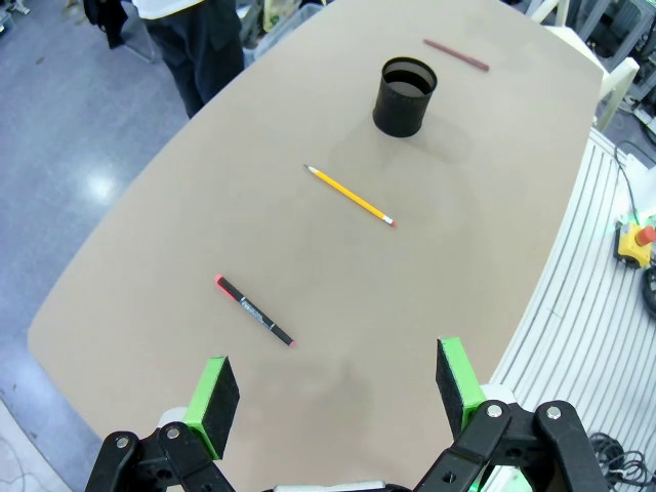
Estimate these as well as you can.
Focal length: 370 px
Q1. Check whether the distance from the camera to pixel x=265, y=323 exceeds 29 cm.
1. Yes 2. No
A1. 1

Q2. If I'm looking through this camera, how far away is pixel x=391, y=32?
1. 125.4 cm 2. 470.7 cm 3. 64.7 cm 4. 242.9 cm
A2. 3

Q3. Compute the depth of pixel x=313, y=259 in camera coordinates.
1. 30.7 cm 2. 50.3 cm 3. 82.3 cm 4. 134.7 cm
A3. 2

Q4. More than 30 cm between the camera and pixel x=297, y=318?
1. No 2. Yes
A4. 2

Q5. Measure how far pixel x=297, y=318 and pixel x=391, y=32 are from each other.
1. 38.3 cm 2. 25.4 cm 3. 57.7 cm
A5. 3

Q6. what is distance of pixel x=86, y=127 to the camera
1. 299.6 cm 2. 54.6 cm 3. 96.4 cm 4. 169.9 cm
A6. 4

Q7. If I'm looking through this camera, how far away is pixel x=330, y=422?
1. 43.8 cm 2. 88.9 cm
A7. 1

